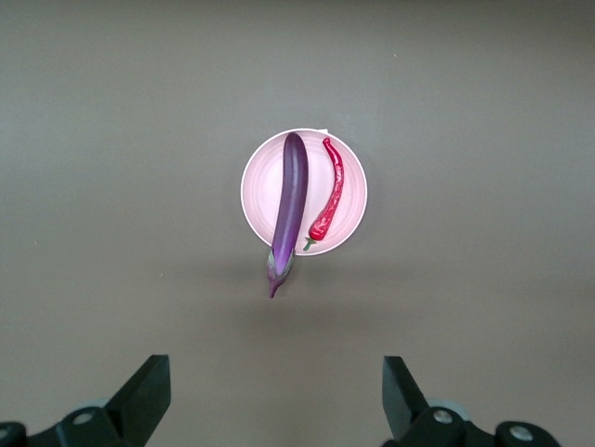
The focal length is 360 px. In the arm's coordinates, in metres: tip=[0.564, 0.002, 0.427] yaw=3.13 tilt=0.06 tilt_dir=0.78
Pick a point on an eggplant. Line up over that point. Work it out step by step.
Eggplant: pixel (294, 190)
Where the gripper would land: (305, 231)
Error right in the picture: about -0.015 m
Error up in the picture: about 0.068 m
Picture right, in the arm's axes = (cos(yaw), sin(yaw)) = (cos(3.13), sin(3.13)) = (-1.000, 0.012)
Picture up, in the arm's axes = (-sin(yaw), cos(yaw)) = (-0.012, -1.000)
Move = error right * picture right + error up * picture up = -0.015 * (-1.000, 0.012) + 0.068 * (-0.012, -1.000) = (0.014, -0.068) m
Target = tip + move = (0.564, 0.002) + (0.014, -0.068) = (0.578, -0.066) m
Length of the move = sqrt(0.014^2 + (-0.068)^2) = 0.069 m
Lined up before moving (within 0.02 m)? 0.069 >= 0.02, so no
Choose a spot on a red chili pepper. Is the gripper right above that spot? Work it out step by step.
Red chili pepper: pixel (319, 228)
Where the gripper would land: (305, 231)
Error right in the picture: about 0.022 m
Error up in the picture: about 0.005 m
Picture right, in the arm's axes = (cos(yaw), sin(yaw)) = (cos(3.13), sin(3.13)) = (-1.000, 0.012)
Picture up, in the arm's axes = (-sin(yaw), cos(yaw)) = (-0.012, -1.000)
Move = error right * picture right + error up * picture up = 0.022 * (-1.000, 0.012) + 0.005 * (-0.012, -1.000) = (-0.022, -0.005) m
Target = tip + move = (0.564, 0.002) + (-0.022, -0.005) = (0.542, -0.003) m
Length of the move = sqrt((-0.022)^2 + (-0.005)^2) = 0.023 m
Lined up (within 0.02 m)? 0.023 >= 0.02, so no
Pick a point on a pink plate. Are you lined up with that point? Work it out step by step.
Pink plate: pixel (263, 172)
Where the gripper would land: (305, 231)
Error right in the picture: about -0.066 m
Error up in the picture: about 0.095 m
Picture right, in the arm's axes = (cos(yaw), sin(yaw)) = (cos(3.13), sin(3.13)) = (-1.000, 0.012)
Picture up, in the arm's axes = (-sin(yaw), cos(yaw)) = (-0.012, -1.000)
Move = error right * picture right + error up * picture up = -0.066 * (-1.000, 0.012) + 0.095 * (-0.012, -1.000) = (0.065, -0.096) m
Target = tip + move = (0.564, 0.002) + (0.065, -0.096) = (0.629, -0.094) m
Length of the move = sqrt(0.065^2 + (-0.096)^2) = 0.116 m
Lined up (within 0.02 m)? 0.116 >= 0.02, so no
